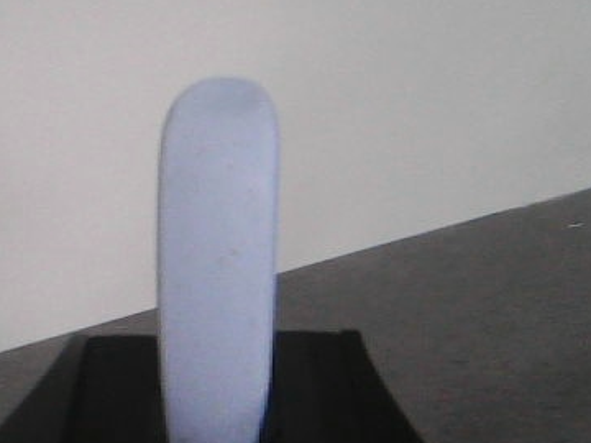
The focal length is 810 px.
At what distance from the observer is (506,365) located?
2.094 ft

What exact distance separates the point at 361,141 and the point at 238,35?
0.522 feet

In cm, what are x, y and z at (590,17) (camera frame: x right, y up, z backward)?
(26.0, 18.3, -75.1)

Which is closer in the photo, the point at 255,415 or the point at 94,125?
the point at 255,415

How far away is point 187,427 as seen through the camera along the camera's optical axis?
94 mm

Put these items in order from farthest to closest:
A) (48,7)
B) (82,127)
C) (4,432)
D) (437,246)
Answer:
(437,246) → (82,127) → (48,7) → (4,432)

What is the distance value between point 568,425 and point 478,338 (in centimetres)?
9.6

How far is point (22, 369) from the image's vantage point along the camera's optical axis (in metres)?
0.603

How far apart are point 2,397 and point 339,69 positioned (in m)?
0.356

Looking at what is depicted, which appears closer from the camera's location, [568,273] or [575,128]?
[568,273]

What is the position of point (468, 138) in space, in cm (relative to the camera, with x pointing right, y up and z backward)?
(15.5, 7.5, -75.4)

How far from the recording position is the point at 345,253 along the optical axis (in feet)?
2.460

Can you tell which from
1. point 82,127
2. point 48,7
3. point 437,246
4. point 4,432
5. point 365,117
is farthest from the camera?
point 437,246

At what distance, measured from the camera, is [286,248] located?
714 mm

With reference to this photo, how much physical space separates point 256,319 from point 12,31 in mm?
469

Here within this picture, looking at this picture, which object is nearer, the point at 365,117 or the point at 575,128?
the point at 365,117

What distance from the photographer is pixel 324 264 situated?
2.411ft

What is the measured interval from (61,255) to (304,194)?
0.690 ft

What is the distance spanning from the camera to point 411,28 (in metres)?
0.663

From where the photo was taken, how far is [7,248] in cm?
57.8

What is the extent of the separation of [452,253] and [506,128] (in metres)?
0.126

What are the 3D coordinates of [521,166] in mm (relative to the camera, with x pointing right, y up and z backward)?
(214, 53, -805)

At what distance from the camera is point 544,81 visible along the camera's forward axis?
2.506 feet
